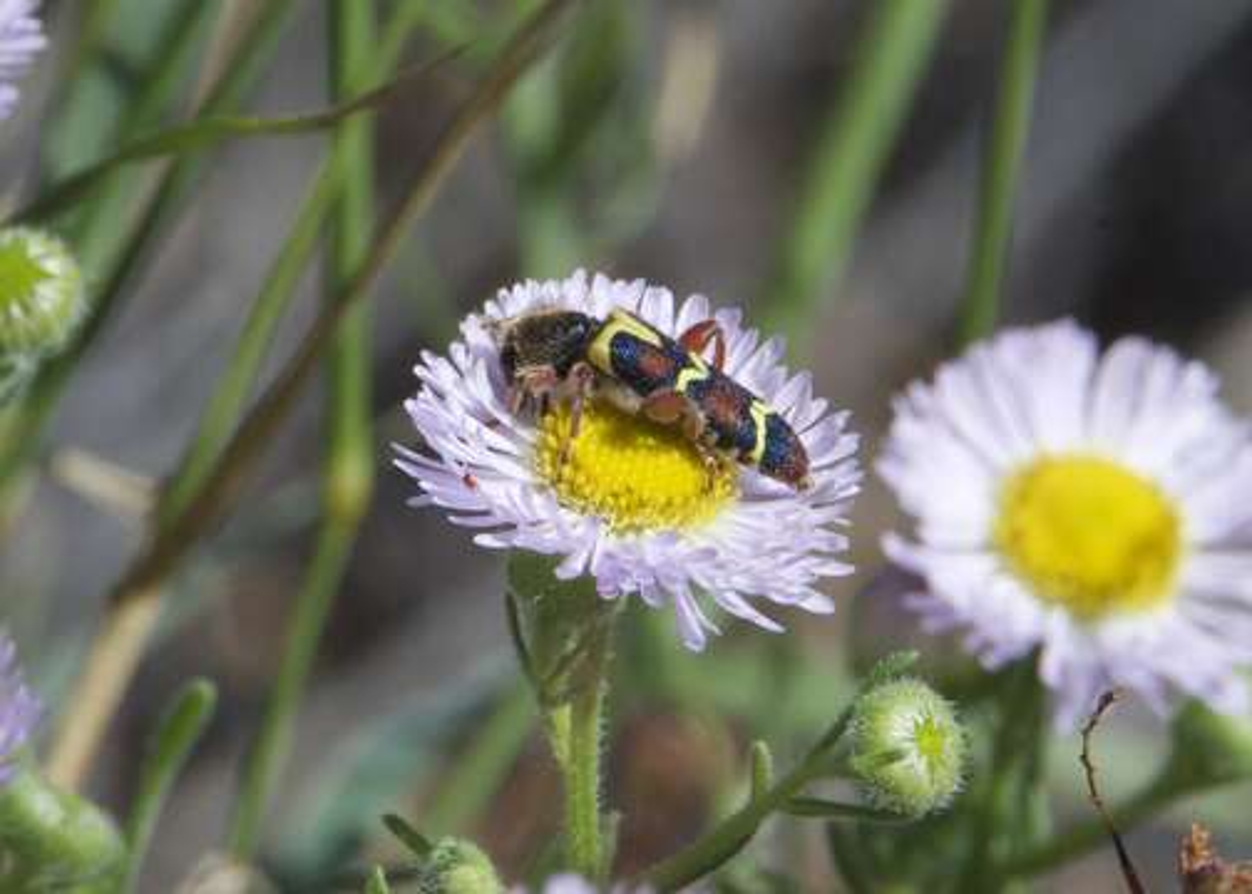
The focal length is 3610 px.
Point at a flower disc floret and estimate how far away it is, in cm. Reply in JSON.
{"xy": [632, 470], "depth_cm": 12.7}
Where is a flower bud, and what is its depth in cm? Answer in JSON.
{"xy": [907, 748], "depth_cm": 11.6}
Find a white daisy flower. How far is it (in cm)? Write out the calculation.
Position in the image: (637, 470)
Endpoints: (418, 396), (845, 545)
Apparent size = √((845 − 418)² + (545 − 396)²) = 452 px
Actual size ≈ 1.6 cm
Depth = focal length × actual size ÷ apparent size = 3610 × 1.6 ÷ 452 = 12.8 cm
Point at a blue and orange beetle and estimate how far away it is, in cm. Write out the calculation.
Position in the image: (647, 383)
Endpoints: (495, 326), (803, 445)
Apparent size = √((803 − 495)² + (445 − 326)²) = 330 px
Actual size ≈ 1.1 cm
Depth = focal length × actual size ÷ apparent size = 3610 × 1.1 ÷ 330 = 12.0 cm
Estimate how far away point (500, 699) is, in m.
0.165
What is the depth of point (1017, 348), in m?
0.150
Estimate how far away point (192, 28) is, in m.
0.144
